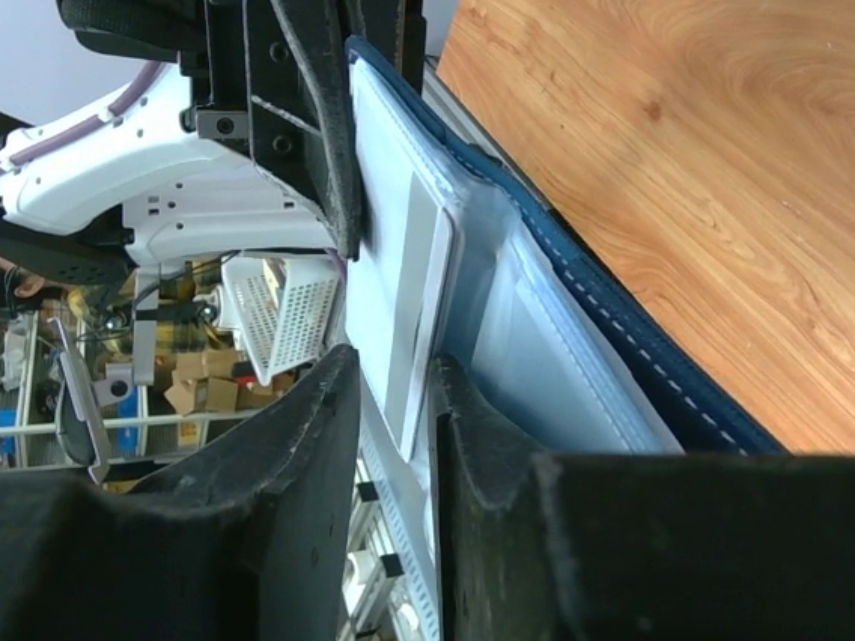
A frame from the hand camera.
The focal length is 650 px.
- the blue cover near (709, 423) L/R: right
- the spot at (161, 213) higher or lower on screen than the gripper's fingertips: higher
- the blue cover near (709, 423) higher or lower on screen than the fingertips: lower
